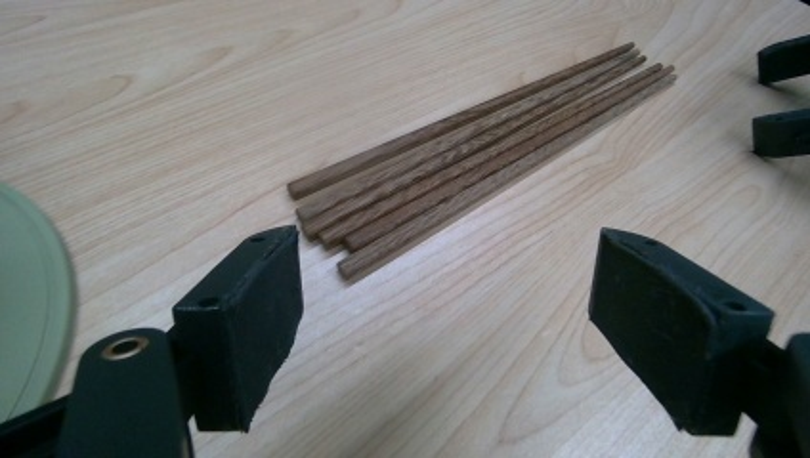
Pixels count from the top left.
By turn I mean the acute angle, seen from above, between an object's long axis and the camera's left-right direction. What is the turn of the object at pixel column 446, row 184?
38 deg.
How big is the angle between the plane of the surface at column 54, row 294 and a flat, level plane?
6 deg.
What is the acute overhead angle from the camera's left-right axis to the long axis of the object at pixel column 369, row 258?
36 deg.
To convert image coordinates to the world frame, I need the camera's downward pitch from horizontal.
56 deg.
